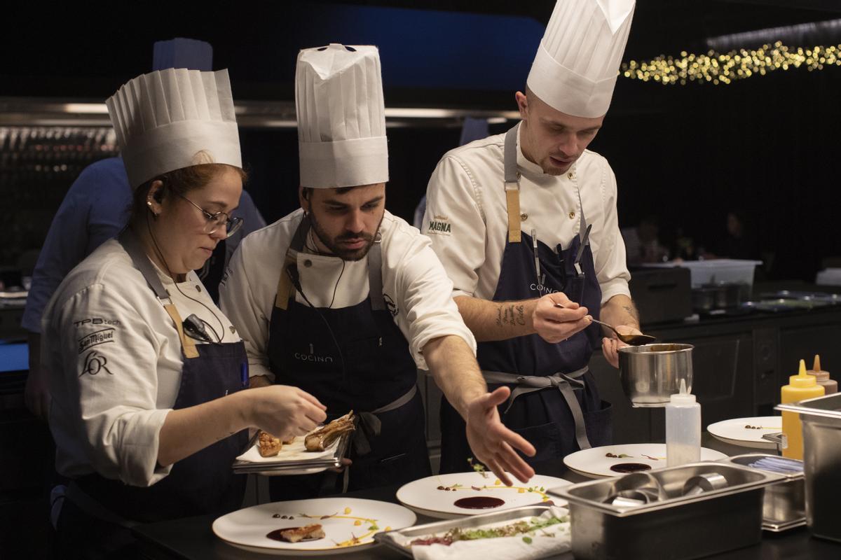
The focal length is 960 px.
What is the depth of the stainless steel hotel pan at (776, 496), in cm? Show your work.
Opposite edges: (723, 460), (800, 460)
Actual size ~ 13.4 cm
Size in pixels = 800 - 723 = 77 px
Distance = focal length * actual size / size in pixels = 960 * 13.4 / 77 = 167.1 cm
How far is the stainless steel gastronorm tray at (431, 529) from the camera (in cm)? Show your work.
Opposite edges: (384, 546), (556, 505)
Actual size ~ 29.2 cm
Size in pixels = sqrt((556 - 384)**2 + (546 - 505)**2) = 177 px
Distance = focal length * actual size / size in pixels = 960 * 29.2 / 177 = 158.4 cm
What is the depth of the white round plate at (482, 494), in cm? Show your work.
Opposite edges: (396, 499), (570, 482)
Actual size ~ 34.1 cm
Size in pixels = sqrt((570 - 396)**2 + (499 - 482)**2) = 175 px
Distance = focal length * actual size / size in pixels = 960 * 34.1 / 175 = 187.1 cm
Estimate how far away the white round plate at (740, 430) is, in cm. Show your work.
Opposite edges: (706, 430), (781, 430)
Actual size ~ 18.0 cm
Size in pixels = 781 - 706 = 75 px
Distance = focal length * actual size / size in pixels = 960 * 18.0 / 75 = 230.4 cm
